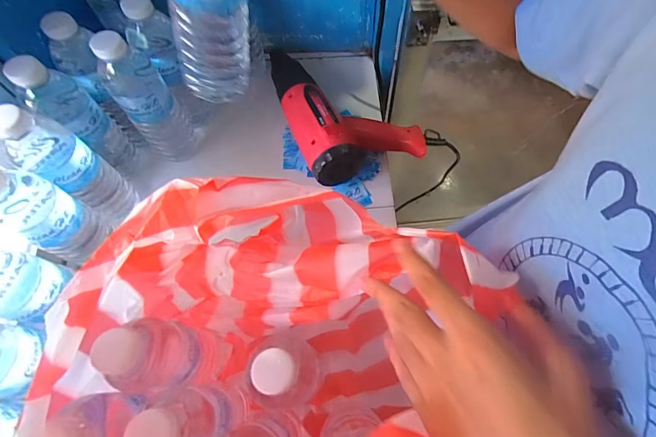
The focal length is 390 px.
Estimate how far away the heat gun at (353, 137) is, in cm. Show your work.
Endpoints: (270, 63), (426, 151)
Physical size ≈ 28.2 cm
Size in the image = √((426 − 270)² + (151 − 63)²) = 179 px
Distance from the camera = focal length × physical size ÷ size in the image = 390 × 28.2 ÷ 179 = 61.4 cm
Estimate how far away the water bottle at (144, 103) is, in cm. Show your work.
Endpoints: (96, 33), (189, 157)
Physical size ≈ 20.1 cm
Size in the image = √((189 − 96)² + (157 − 33)²) = 155 px
Distance from the camera = focal length × physical size ÷ size in the image = 390 × 20.1 ÷ 155 = 50.6 cm
